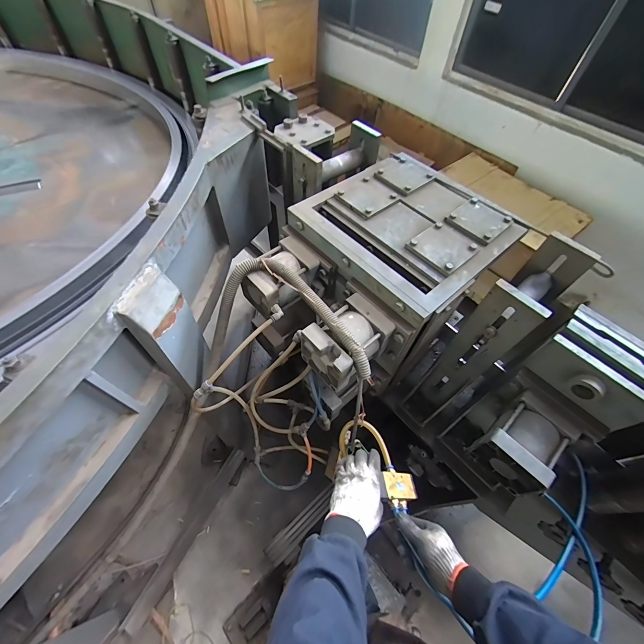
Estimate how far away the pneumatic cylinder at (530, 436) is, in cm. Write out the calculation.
Opposite edges: (559, 414), (500, 483)
True span ≈ 20.9 cm
Span in pixels = √((559 − 500)² + (483 − 414)²) = 91 px
Focal length ≈ 310 px
Depth = focal length × true span ÷ span in pixels = 310 × 20.9 ÷ 91 = 71.2 cm
